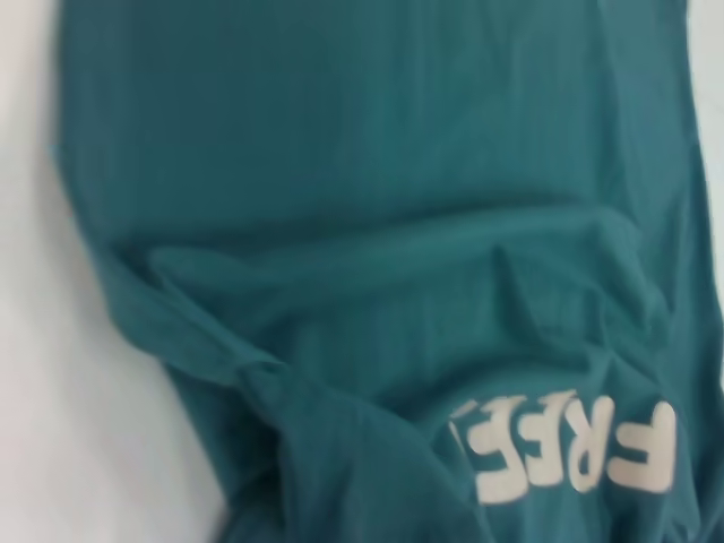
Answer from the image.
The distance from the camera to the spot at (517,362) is 331 millimeters.
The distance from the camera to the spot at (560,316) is 378 millimeters.
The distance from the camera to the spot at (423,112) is 342 millimeters.
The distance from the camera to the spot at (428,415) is 285 millimeters.
